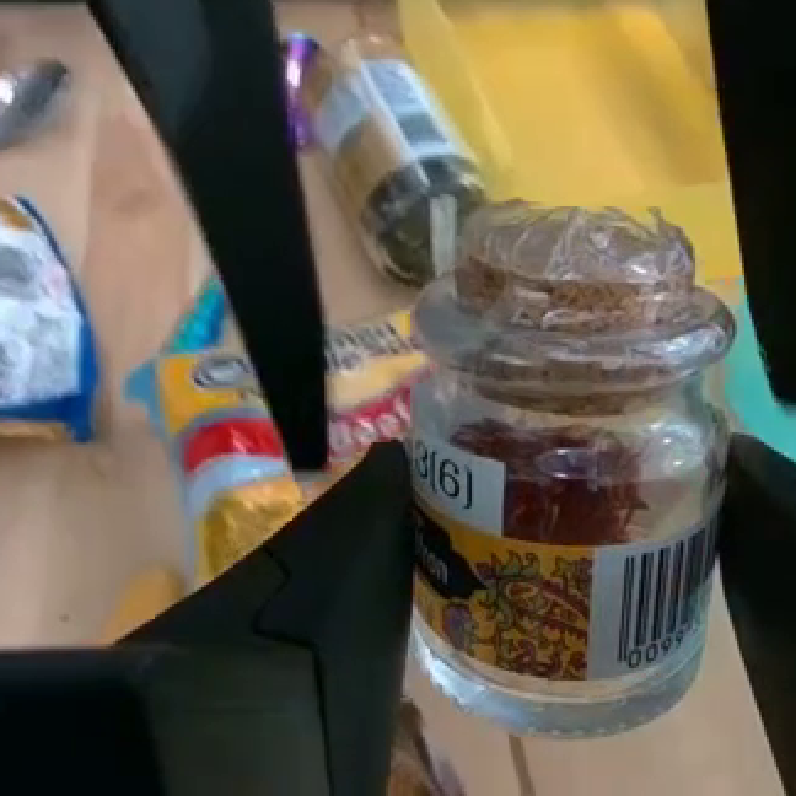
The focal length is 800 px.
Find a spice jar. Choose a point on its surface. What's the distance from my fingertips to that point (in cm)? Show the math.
Where the fingertips would meet: at (582, 483), depth ≈ 10.9 cm
Spice jar: at (571, 327), depth ≈ 8.5 cm
Ahead = object depth - fingertip depth = 8.5 - 10.9 = -2.4 cm
Right of the fingertips ≈ -0.3 cm
Down from the fingertips ≈ -2.1 cm
Straight-line distance = sqrt(ahead^2 + right^2 + down^2) = sqrt((-2.4)^2 + (-0.3)^2 + (-2.1)^2) = 3.2 cm
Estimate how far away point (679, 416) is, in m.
0.09
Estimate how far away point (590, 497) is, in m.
0.09
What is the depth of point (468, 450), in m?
0.09
